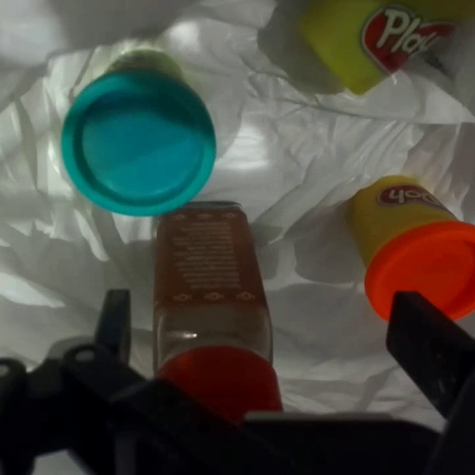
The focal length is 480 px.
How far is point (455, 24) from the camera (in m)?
0.148
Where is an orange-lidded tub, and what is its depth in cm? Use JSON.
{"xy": [435, 268], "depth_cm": 19.1}
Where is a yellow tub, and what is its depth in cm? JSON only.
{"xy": [340, 39], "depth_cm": 15.2}
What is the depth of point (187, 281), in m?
0.181
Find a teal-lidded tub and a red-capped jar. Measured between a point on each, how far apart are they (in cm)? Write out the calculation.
Teal-lidded tub: pixel (140, 141), depth ~ 15.9 cm
Red-capped jar: pixel (211, 264), depth ~ 18.5 cm
Gap across the image ~ 4.9 cm
Depth gap = 18.5 - 15.9 = 2.6 cm
Distance = sqrt(gap across the image**2 + depth gap**2) = sqrt(4.9**2 + 2.6**2) = 5.5 cm
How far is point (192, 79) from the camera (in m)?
0.193
